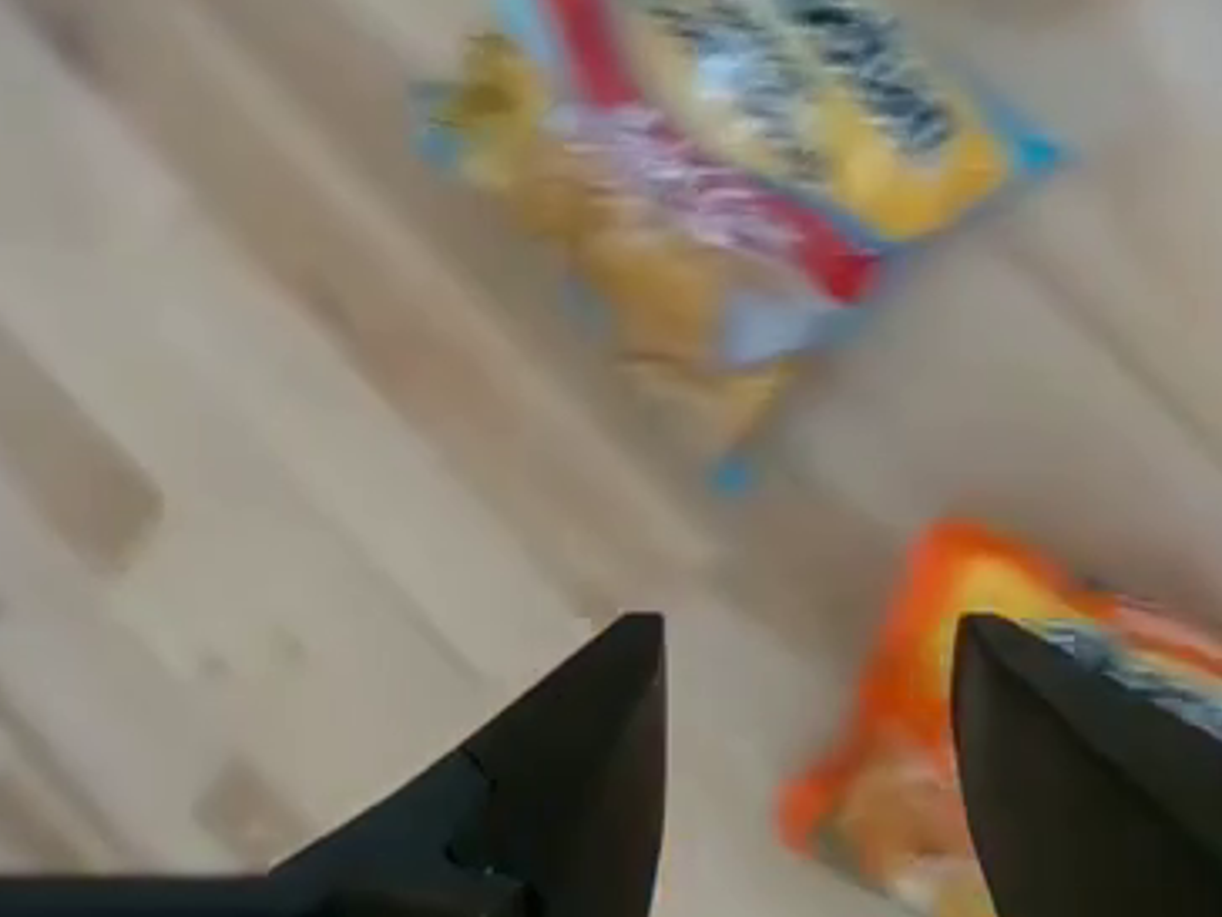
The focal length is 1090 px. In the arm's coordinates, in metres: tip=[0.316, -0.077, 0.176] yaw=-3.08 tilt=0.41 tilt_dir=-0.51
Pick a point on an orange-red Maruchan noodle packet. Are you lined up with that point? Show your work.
Orange-red Maruchan noodle packet: pixel (874, 817)
Where the gripper would land: (995, 452)
Offset right in the picture ≈ -0.025 m
Offset up in the picture ≈ -0.094 m
Picture right, in the arm's axes = (cos(yaw), sin(yaw)) = (cos(-3.08), sin(-3.08)) = (-0.998, -0.062)
Picture up, in the arm's axes = (-sin(yaw), cos(yaw)) = (0.062, -0.998)
Move = offset right · picture right + offset up · picture up = -0.025 · (-0.998, -0.062) + (-0.094) · (0.062, -0.998) = (0.019, 0.095) m
New position = tip + move = (0.316, -0.077) + (0.019, 0.095) = (0.335, 0.018) m
Length of the move = √(0.019² + 0.095²) = 0.097 m
Lined up (within 0.02 m)? 0.097 ≥ 0.02, so no
